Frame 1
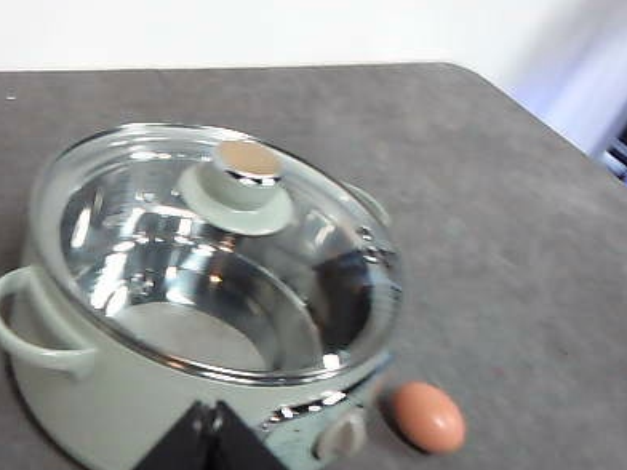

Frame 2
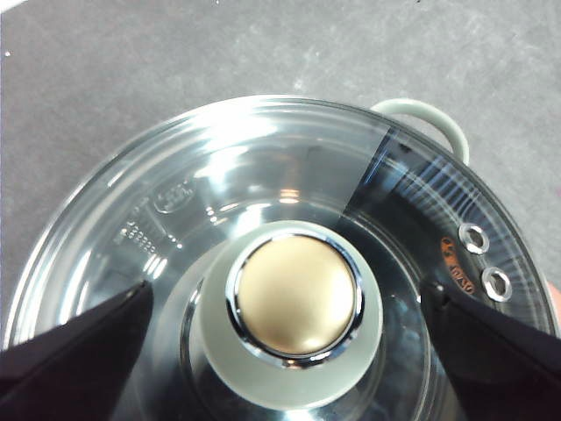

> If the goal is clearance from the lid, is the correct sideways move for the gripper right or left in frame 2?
left
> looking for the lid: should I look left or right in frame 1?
left
